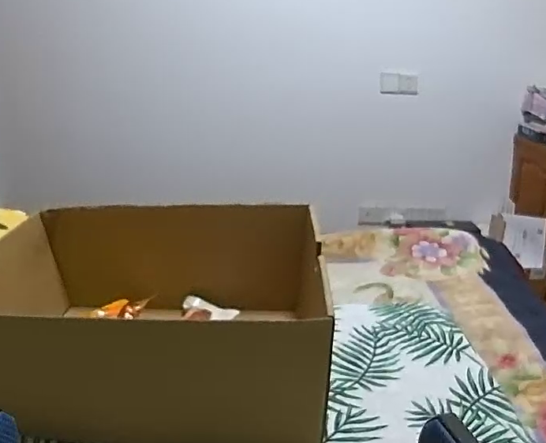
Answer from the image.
1. Work out which of the surface at (47, 128) and the floral quilt seen at (508, 318) is closer to the camera.
the floral quilt seen at (508, 318)
2. Please determine how far apart the surface at (47, 128) and the floral quilt seen at (508, 318) are. Roughly is fine. Spell it out.
seven feet
3. Next: depth of the surface at (328, 113) minus depth of the surface at (156, 260). Roughly is fine. Spell it out.
five feet
4. What's the depth to the surface at (297, 7)? Roughly is fine. Spell it out.
six feet
5. Please estimate how far the surface at (328, 113) lies from the surface at (488, 230). Roughly is fine. Spell it out.
three feet
6. Depth-wise, which is further back, the surface at (488, 230) or the surface at (537, 154)?
the surface at (488, 230)
7. Is the camera more than 1.8 feet away from the surface at (14, 396)? Return a boolean.
false
